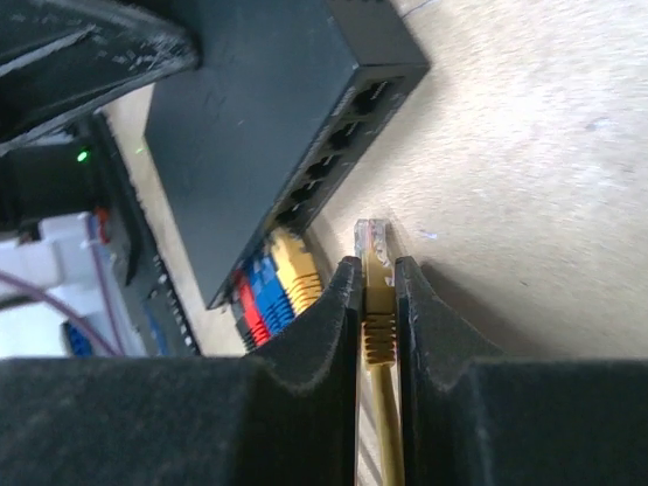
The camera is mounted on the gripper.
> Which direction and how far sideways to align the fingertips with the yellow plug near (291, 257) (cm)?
It's 3.1 centimetres left.
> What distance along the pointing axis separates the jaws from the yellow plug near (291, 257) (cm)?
2.6 centimetres more.
